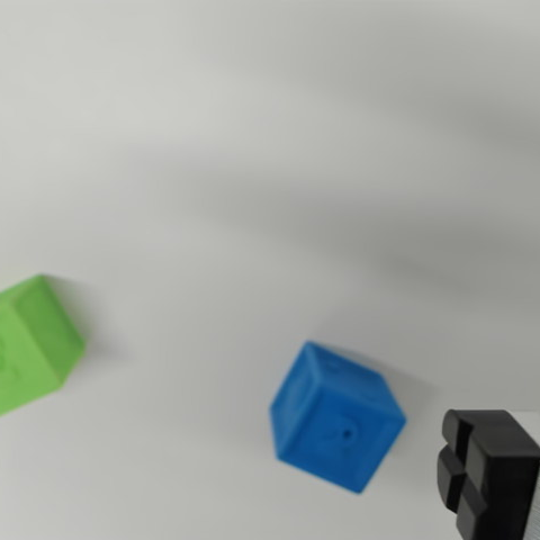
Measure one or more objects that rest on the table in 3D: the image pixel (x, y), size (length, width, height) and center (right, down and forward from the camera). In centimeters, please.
1. blue cube: [334, 417]; [5.7, 5.6, 5.2]; [3.5, 8.2, 34.0] cm

